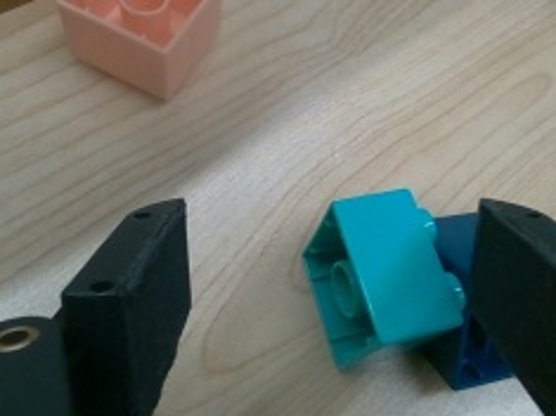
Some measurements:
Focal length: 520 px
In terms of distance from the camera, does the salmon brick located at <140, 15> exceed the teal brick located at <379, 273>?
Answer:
Yep
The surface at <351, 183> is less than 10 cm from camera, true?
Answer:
Nope
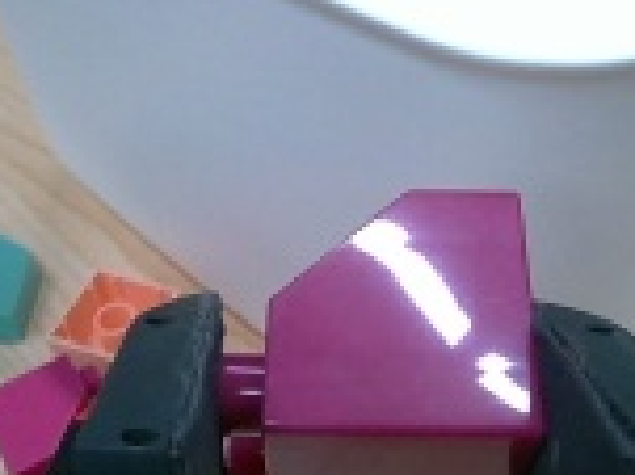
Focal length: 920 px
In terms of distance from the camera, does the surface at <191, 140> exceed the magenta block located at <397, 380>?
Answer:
Yep
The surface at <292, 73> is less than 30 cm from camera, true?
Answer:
Yep
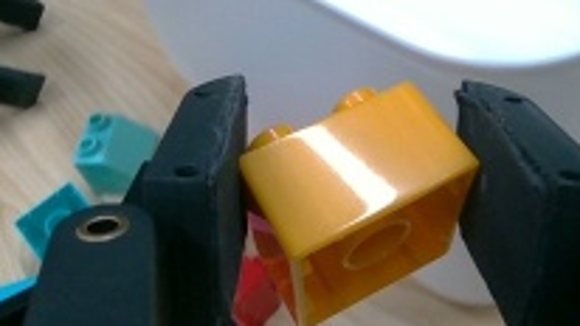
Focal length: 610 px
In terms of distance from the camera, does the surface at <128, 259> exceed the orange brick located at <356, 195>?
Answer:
Nope
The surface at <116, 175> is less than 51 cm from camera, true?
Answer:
Yep
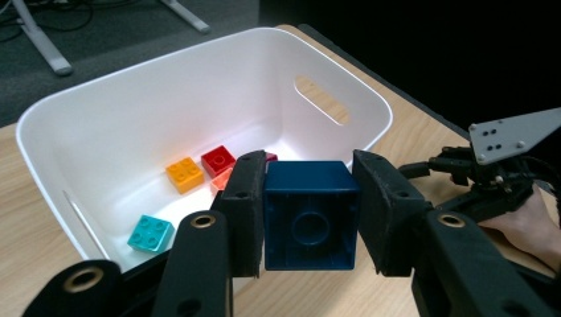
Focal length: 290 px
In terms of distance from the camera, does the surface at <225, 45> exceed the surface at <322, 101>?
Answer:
Nope
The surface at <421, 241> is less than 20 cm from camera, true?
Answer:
Yep
